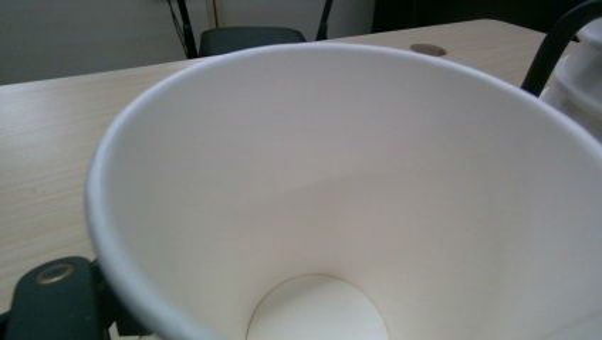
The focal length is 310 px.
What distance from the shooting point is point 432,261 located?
0.333 feet

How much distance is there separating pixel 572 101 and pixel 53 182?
362 mm

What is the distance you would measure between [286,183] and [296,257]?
0.040 meters

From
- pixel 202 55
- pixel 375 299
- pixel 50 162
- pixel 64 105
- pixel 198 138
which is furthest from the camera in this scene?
pixel 202 55

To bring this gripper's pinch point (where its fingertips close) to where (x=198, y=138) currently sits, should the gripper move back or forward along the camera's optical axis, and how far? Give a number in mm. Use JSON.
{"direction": "back", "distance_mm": 30}

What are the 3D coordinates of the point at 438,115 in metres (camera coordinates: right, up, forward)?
(0.041, 0.016, 0.092)

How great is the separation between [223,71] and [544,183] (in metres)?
0.086

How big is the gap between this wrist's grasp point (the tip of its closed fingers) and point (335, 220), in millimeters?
17

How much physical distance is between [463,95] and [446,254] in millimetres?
49

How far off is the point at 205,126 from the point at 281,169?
0.031m

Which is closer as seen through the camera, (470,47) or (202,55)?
(470,47)

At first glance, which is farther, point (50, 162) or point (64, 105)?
point (64, 105)

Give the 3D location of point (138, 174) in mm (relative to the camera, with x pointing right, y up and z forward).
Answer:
(-35, -1, 66)

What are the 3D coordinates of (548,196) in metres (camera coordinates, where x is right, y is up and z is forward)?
(0.057, -0.006, 0.071)

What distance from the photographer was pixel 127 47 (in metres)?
1.153

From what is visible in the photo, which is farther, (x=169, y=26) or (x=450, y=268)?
(x=169, y=26)

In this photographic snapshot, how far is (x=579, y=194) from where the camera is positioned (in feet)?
0.211

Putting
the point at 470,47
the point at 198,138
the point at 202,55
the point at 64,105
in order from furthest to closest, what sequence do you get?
the point at 202,55 > the point at 470,47 > the point at 64,105 > the point at 198,138

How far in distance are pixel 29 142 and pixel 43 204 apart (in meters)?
0.078

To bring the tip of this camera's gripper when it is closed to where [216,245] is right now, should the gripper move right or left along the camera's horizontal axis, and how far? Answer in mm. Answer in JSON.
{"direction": "left", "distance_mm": 36}

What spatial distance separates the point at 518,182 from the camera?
78mm

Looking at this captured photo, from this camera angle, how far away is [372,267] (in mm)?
126

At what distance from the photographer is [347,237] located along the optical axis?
12.8 centimetres

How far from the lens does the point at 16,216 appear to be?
0.570 feet

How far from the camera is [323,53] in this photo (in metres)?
0.094

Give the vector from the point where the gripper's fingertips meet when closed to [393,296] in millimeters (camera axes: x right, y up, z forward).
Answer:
(26, -42, 5)

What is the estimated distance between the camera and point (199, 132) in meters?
0.084
